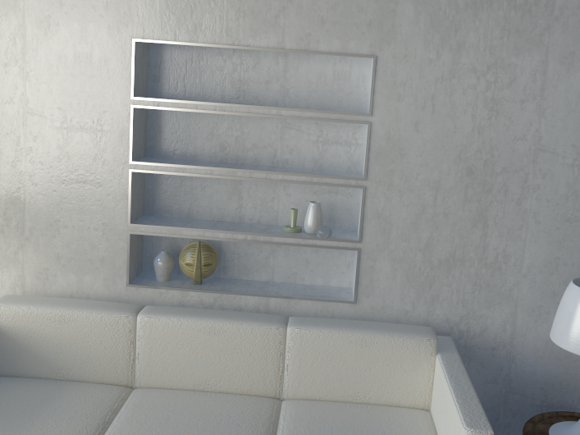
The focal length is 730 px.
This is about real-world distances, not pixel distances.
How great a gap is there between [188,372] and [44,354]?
55 centimetres

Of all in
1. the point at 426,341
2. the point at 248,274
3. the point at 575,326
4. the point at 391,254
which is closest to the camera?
the point at 575,326

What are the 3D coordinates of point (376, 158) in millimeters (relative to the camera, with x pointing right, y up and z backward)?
(340, 229, -2824)

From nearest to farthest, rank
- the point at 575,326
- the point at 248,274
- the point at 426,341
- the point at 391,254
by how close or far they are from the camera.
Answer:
the point at 575,326 < the point at 426,341 < the point at 391,254 < the point at 248,274

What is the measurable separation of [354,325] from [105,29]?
1476mm

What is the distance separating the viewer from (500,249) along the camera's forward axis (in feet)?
9.39

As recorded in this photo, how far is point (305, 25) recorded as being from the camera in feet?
9.00

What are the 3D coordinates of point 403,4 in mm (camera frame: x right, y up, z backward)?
(426, 800, -2706)

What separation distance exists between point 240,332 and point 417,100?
3.64ft

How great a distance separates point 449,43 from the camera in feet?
8.93

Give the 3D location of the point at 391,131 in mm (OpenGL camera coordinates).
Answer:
(394, 332, -2799)

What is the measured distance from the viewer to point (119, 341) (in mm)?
2780

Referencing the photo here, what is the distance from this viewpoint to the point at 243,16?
9.02 ft

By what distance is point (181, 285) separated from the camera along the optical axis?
3.04m

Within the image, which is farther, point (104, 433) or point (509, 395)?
point (509, 395)

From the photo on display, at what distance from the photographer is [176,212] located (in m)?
3.13

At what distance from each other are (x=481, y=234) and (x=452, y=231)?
113mm

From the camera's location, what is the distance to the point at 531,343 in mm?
2928

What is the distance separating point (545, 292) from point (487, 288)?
0.75 ft

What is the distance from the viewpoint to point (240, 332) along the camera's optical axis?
274 cm

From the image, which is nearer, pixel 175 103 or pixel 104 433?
pixel 104 433

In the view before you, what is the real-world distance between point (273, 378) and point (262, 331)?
0.19 m

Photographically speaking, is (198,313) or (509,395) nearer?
(198,313)
